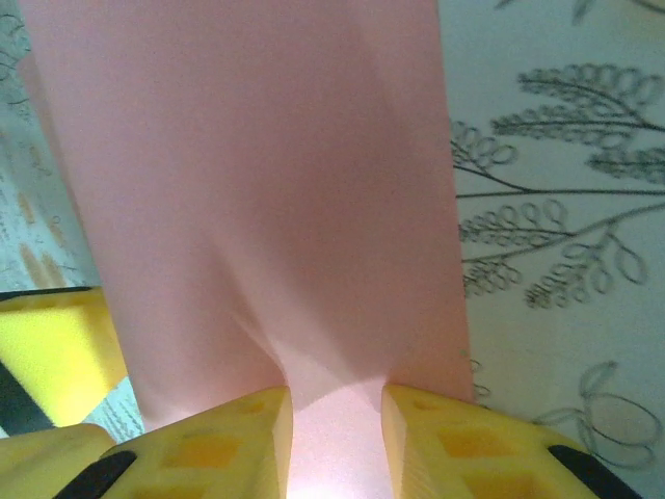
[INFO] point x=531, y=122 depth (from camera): 55 mm
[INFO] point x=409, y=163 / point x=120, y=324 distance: 138 mm
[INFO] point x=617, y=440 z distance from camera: 63 mm
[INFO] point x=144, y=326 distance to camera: 157 mm
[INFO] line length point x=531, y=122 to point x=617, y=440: 51 mm
